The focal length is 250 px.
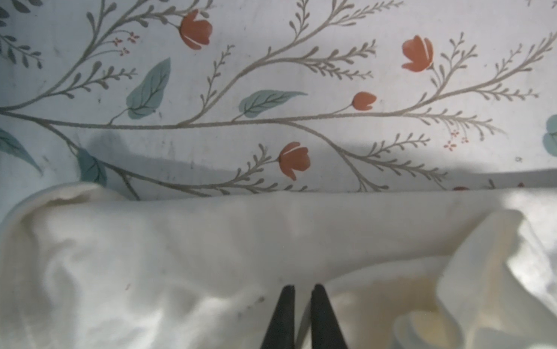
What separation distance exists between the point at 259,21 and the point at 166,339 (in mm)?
139

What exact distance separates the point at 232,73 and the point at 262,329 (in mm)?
111

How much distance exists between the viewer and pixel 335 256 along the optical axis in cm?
11.5

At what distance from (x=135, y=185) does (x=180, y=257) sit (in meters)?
0.042

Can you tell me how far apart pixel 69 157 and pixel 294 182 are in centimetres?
10.8

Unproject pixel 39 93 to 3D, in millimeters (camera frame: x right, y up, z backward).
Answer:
(-114, 37, -130)

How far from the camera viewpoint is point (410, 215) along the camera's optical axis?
0.354 feet

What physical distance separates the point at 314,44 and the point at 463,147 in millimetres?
83

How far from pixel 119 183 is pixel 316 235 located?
9.7cm

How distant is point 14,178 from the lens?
13.5 centimetres

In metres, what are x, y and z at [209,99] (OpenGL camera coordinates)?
(-0.032, 0.034, -0.122)

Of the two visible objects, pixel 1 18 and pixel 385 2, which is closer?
pixel 385 2

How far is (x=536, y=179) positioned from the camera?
10.7 centimetres

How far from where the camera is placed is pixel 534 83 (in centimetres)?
10.4

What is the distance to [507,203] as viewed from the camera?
0.102m

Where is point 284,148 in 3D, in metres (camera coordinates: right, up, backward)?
(0.003, 0.012, -0.119)

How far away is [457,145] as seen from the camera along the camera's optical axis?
11.0 centimetres

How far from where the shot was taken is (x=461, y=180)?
0.111m

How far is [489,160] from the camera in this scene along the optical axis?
4.30 inches
